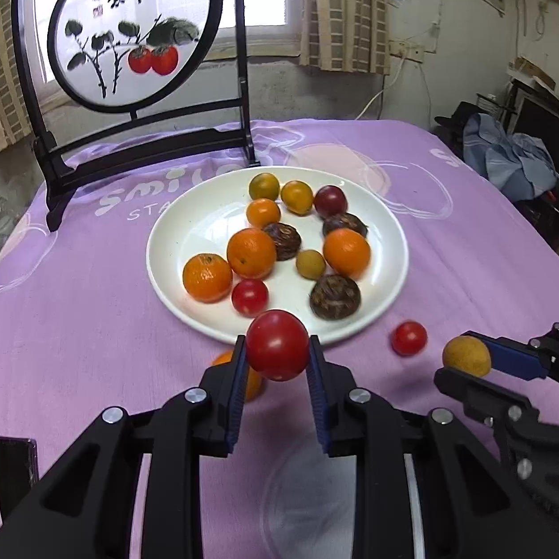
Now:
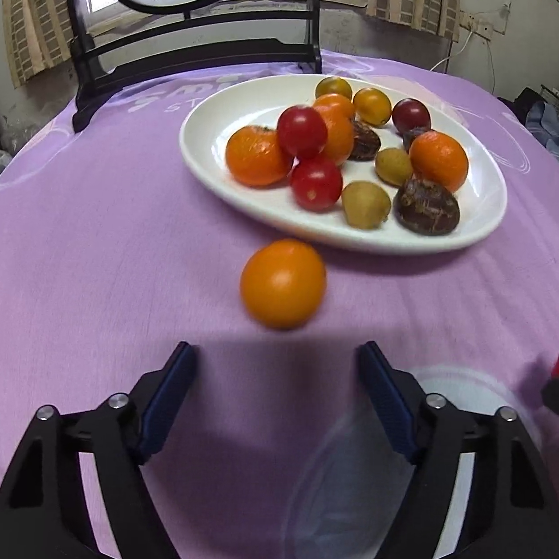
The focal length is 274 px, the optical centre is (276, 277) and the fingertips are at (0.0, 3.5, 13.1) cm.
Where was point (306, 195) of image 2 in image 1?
[243, 309]
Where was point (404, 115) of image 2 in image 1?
[324, 202]
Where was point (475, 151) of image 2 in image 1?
[386, 221]
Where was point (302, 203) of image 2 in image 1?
[242, 314]
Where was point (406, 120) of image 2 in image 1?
[325, 206]
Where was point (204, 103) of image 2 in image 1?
[160, 221]
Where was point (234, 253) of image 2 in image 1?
[201, 353]
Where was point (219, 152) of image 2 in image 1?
[178, 268]
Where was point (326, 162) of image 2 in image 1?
[257, 276]
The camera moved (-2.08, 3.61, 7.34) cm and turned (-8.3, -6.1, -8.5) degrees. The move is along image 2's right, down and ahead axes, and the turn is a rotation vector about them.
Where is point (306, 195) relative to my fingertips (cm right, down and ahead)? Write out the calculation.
In image 1: (243, 309)
Lens distortion: small
Without the rotation = (243, 309) rotated by (8.3, 6.1, 8.5) degrees = (271, 266)
Parallax in y = 266 - 195 = 71 px
Pixels from centre = 266 - 277 = -11 px
Depth = (focal length × move down - pixels from centre × move ahead) / parallax = (274 × 3.61 - (-11) × 7.34) / 71 = (989.14 - (-80.74)) / 71 = 1069.88 / 71 = 15.1 cm
Right of the camera ≈ 1.7 cm
Down from the camera ≈ -4.7 cm
Offset = (right, down, depth) - fingertips = (1.7, -4.7, 15.1) - (0.0, 3.5, 13.1) = (1.7, -8.2, 2.0) cm
Would the fingertips close on that exact spot? no
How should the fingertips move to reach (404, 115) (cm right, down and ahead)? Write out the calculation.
In image 1: (324, 202)
Lens distortion: too large to triangulate
Depth ≈ 19.7 cm
Right of the camera ≈ 11.6 cm
Down from the camera ≈ -14.7 cm
Offset = (right, down, depth) - fingertips = (11.6, -14.7, 19.7) - (0.0, 3.5, 13.1) = (11.6, -18.2, 6.6) cm
Would the fingertips close on that exact spot? no
